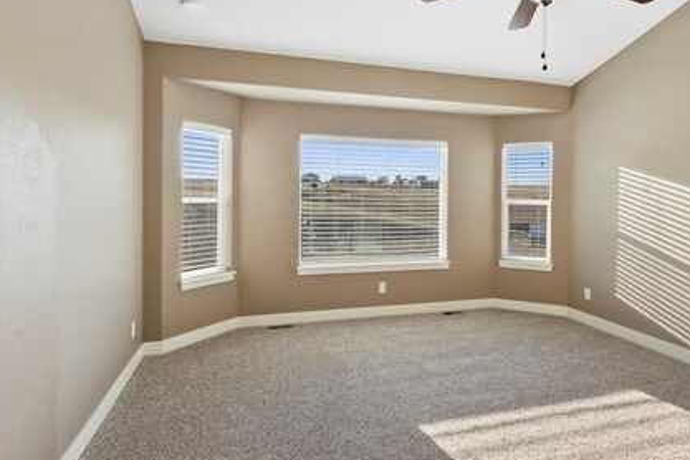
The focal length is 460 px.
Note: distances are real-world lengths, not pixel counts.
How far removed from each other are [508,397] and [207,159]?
3.29 metres

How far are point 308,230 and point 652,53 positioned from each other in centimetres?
370

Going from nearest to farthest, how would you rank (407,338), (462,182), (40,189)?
(40,189)
(407,338)
(462,182)

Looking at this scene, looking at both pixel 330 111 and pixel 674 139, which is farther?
pixel 330 111

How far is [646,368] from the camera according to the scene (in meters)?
3.55

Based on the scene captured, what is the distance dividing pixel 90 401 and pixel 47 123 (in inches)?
61.5

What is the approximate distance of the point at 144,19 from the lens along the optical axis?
11.8ft

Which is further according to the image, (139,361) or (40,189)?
(139,361)

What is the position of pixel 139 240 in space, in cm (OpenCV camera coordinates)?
(-161, 7, 383)

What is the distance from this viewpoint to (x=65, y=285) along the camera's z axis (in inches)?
92.2

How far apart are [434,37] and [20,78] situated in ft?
10.1

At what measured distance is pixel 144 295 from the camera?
13.1ft

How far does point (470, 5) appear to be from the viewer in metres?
3.48

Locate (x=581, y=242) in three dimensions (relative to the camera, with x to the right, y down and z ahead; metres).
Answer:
(2.55, 0.13, 4.76)

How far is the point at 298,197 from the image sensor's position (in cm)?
481

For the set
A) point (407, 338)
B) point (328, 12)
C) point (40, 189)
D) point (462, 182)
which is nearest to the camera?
point (40, 189)

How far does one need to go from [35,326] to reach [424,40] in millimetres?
3424

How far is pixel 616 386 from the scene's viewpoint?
3.24m

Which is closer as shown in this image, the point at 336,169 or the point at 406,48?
the point at 406,48

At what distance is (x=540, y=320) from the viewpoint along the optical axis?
4.88 m

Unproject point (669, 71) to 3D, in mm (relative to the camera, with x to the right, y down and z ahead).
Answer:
(2823, -1373, 3692)

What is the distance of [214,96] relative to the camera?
170 inches

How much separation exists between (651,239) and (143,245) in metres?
4.38
